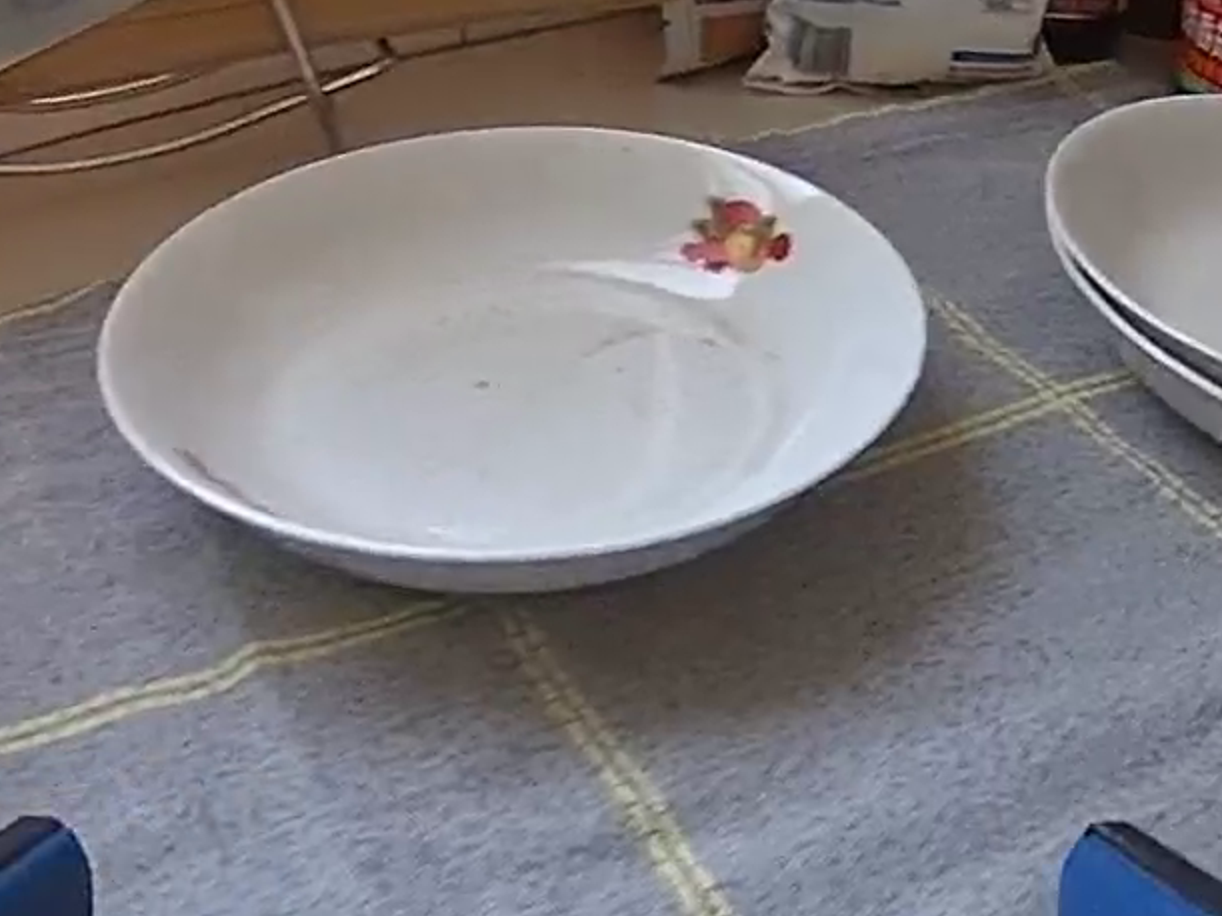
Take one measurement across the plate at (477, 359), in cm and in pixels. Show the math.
Real span ≈ 17.1 cm
Opposite edges: (99, 360), (921, 360)
Span in pixels = 921 − 99 = 822 px
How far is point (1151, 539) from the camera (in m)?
0.301
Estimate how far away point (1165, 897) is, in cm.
11.2
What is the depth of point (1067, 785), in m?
0.246
